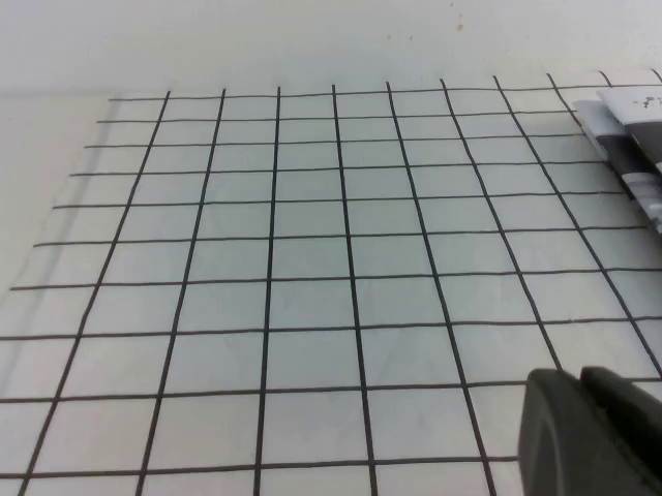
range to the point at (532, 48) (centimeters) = 54.1
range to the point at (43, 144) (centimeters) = 49.7
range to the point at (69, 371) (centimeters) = 32.0
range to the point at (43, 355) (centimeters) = 32.8
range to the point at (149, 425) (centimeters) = 29.4
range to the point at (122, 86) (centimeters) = 56.6
